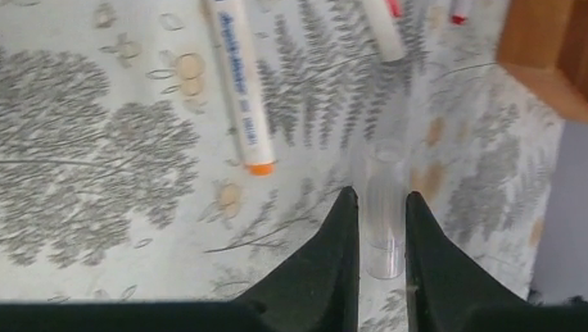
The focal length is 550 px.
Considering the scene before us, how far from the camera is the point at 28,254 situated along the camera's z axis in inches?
7.41

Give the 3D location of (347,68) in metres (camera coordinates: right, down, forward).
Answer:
(0.028, -0.050, 0.281)

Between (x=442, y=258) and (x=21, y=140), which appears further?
(x=21, y=140)

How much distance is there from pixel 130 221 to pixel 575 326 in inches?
7.68

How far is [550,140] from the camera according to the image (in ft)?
1.948

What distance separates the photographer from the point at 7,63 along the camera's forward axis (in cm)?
16.7

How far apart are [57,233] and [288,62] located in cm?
11.3

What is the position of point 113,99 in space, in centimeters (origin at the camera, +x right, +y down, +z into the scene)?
(-5.8, -2.2, 19.3)

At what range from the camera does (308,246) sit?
10.5 centimetres

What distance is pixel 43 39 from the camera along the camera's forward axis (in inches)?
6.76

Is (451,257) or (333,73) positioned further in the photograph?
(333,73)

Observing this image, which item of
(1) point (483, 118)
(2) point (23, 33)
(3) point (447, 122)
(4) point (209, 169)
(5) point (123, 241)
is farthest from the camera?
(1) point (483, 118)

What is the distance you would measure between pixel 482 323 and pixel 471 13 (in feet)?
1.204

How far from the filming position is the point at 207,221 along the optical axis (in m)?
0.239

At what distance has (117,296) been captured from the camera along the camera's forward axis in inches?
8.57

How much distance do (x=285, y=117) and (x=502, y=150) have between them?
0.981 ft

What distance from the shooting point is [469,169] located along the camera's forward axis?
0.435 m

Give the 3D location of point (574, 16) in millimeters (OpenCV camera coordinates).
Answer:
(253, -136, 456)

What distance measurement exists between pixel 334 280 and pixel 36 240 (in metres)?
0.132

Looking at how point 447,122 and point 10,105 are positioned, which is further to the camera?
point 447,122

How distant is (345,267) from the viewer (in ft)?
0.310

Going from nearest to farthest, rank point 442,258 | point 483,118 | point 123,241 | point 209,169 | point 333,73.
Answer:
1. point 442,258
2. point 123,241
3. point 209,169
4. point 333,73
5. point 483,118

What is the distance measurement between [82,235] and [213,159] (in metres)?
0.056
